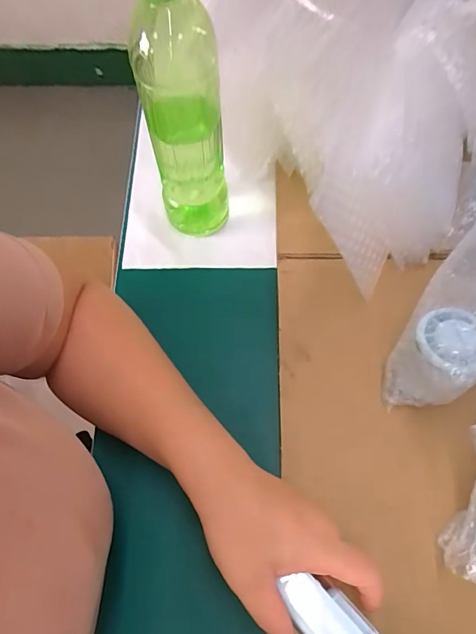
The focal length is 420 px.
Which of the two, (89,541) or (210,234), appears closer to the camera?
(89,541)

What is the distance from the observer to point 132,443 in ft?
1.071

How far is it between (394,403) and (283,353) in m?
0.105

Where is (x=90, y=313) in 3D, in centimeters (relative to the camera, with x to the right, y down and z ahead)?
(-11.8, 0.5, 34.8)

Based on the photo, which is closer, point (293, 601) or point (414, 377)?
point (293, 601)

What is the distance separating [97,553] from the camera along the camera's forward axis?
0.229m

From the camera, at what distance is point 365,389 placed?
0.367 m

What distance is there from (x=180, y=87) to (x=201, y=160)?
0.186 ft

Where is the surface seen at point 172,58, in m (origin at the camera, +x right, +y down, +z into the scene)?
(-0.050, -0.175, 0.373)

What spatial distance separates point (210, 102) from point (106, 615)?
441 millimetres

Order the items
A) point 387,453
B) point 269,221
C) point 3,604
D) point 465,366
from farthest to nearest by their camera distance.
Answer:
point 269,221, point 387,453, point 465,366, point 3,604

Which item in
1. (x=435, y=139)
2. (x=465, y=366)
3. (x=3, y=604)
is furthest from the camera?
(x=435, y=139)

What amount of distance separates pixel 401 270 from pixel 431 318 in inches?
3.97

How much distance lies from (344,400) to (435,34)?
279 mm

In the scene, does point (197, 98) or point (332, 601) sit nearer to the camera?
point (332, 601)

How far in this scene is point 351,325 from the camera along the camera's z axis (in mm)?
400

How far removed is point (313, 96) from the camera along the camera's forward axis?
41.6 centimetres

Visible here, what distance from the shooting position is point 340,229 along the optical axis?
1.198ft

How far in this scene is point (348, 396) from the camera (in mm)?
366

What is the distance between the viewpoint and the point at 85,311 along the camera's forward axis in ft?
1.142

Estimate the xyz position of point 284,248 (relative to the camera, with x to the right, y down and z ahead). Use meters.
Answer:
(0.044, -0.054, 0.448)

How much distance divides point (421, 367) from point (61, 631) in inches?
11.68

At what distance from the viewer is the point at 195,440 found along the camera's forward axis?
0.927 feet
